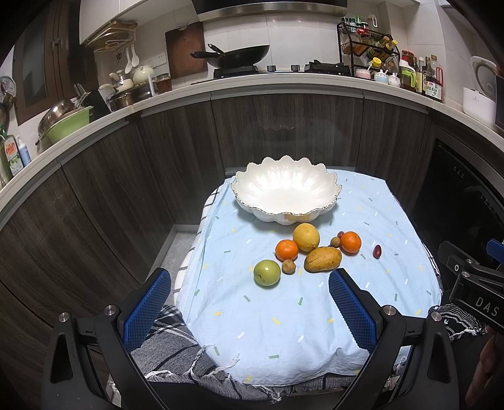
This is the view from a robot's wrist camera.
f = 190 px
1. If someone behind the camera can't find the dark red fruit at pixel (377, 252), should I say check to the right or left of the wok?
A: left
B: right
B
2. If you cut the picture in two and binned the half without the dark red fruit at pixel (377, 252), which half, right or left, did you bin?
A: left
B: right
A
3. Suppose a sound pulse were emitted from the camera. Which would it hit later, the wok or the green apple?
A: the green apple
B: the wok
B
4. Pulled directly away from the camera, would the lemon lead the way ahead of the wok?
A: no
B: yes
A
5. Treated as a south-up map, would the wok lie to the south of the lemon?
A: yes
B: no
A
